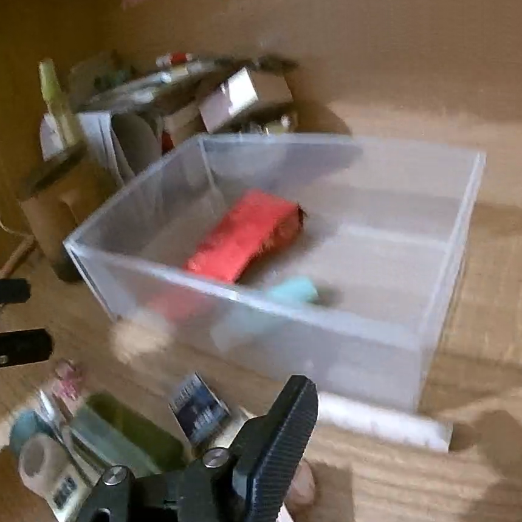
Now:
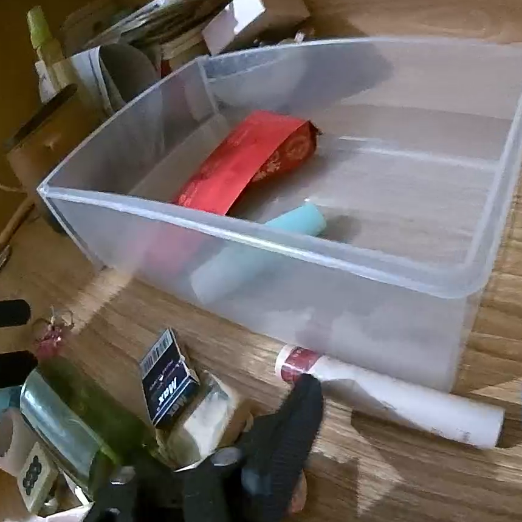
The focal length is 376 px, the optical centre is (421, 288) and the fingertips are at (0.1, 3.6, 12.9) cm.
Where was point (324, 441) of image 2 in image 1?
[325, 452]
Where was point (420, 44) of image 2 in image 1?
[387, 144]
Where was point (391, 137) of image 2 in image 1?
[364, 218]
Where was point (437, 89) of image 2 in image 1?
[401, 180]
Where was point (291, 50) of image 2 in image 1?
[279, 143]
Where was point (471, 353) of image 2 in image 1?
[430, 387]
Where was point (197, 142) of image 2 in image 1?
[198, 213]
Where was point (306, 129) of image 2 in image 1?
[295, 212]
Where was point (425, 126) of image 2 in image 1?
[391, 209]
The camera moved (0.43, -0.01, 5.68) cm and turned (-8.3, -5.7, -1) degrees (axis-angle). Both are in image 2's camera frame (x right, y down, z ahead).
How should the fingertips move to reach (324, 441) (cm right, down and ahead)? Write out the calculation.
In image 1: (325, 452)
Lens distortion: too large to triangulate
Estimated depth: about 12.4 cm
Right of the camera: about -3.5 cm
Down from the camera: about 5.5 cm
From the fingertips = (right, down, depth) - fingertips = (-3.5, 5.5, 12.4) - (0.1, 3.6, 12.9) = (-3.6, 1.9, -0.5) cm
Between the fingers? maybe
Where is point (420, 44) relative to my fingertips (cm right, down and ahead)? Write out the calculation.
In image 1: (387, 144)
Lens distortion: too large to triangulate
Estimated depth: about 17.3 cm
Right of the camera: about 0.0 cm
Down from the camera: about -13.2 cm
From the fingertips = (right, down, depth) - fingertips = (0.0, -13.2, 17.3) - (0.1, 3.6, 12.9) = (-0.1, -16.8, 4.4) cm
Between the fingers? no
